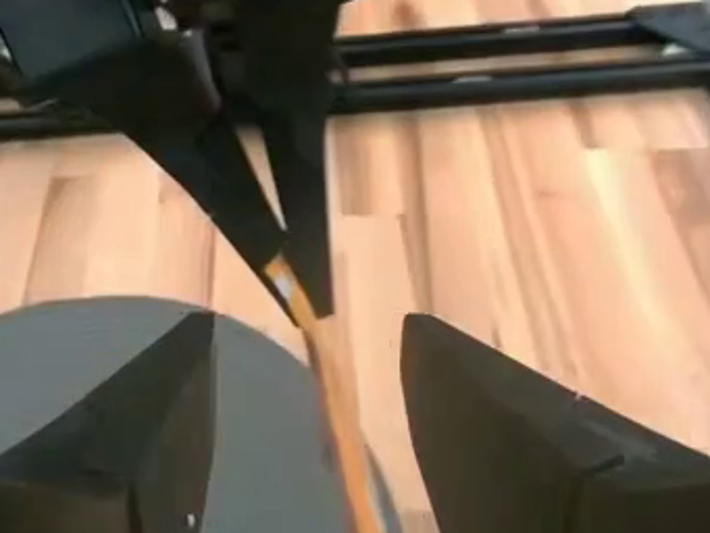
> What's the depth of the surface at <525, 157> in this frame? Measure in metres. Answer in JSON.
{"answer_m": 0.530}
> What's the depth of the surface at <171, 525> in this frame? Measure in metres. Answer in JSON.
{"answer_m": 0.070}
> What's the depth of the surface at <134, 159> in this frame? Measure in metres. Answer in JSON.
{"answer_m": 0.525}
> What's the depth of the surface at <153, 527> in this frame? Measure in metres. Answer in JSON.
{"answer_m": 0.061}
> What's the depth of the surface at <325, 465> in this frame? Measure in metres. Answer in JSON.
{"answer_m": 0.402}
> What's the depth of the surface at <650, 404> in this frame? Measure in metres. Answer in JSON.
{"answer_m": 0.431}
